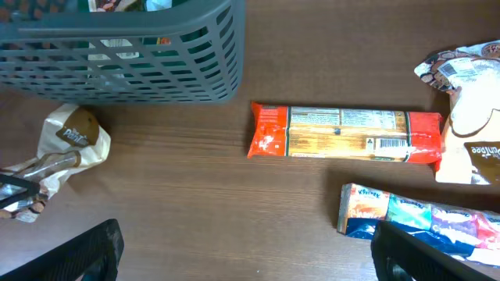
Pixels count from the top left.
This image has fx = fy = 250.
Going 8 centimeters along the direction the fingers point: short of the multicoloured tissue pack at (458, 229) still? yes
The rice bag at (299, 132): how far in front of the fingers, along the direction the hand points? 29.7 centimeters
lateral offset of the multicoloured tissue pack at (458, 229) from the gripper fingers? right: 26.8 centimeters
left or right of the gripper, the rice bag at (299, 132)? right
